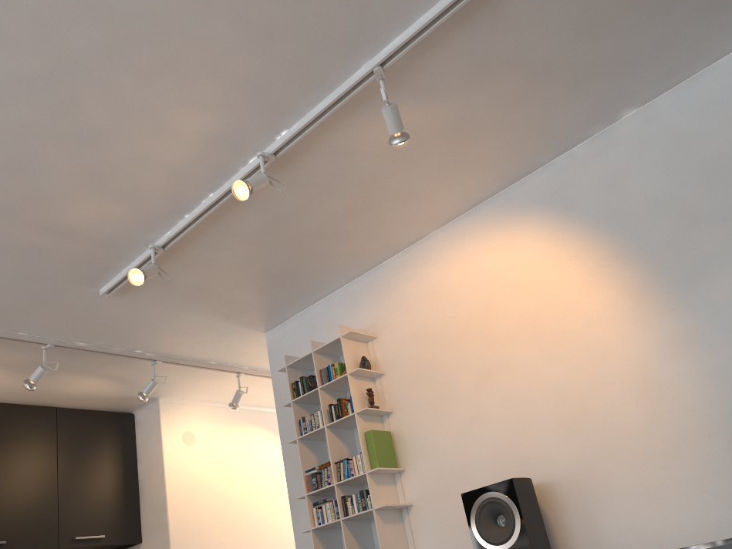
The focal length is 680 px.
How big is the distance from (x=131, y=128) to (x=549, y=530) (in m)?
2.46

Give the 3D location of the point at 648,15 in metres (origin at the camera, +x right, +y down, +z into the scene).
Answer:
(1.07, -0.98, 2.69)

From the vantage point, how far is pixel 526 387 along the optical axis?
10.7 ft

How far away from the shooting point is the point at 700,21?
2.77 m

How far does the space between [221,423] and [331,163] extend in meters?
3.35

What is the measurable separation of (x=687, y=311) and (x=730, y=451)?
58cm

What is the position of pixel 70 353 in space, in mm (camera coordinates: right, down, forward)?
(-1905, 509, 4356)

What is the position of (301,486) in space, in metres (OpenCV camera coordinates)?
(-0.39, 1.30, 4.11)

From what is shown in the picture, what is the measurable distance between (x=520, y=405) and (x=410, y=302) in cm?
91

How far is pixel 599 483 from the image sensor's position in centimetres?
291

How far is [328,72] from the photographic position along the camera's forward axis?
262cm

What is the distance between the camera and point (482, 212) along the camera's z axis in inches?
144

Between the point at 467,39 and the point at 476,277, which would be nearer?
the point at 467,39

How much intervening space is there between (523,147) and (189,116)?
156 cm

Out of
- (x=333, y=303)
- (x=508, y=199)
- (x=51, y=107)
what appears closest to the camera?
(x=51, y=107)

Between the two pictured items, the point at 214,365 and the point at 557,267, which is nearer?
the point at 557,267

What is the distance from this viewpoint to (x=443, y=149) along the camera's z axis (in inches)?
126

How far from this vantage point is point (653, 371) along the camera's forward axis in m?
2.87

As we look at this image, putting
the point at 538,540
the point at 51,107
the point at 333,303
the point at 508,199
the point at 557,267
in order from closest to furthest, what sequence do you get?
the point at 51,107
the point at 538,540
the point at 557,267
the point at 508,199
the point at 333,303

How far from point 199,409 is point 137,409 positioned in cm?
50

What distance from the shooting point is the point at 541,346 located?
3.25 meters

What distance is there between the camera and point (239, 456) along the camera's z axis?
5.72 meters

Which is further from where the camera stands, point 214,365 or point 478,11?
point 214,365
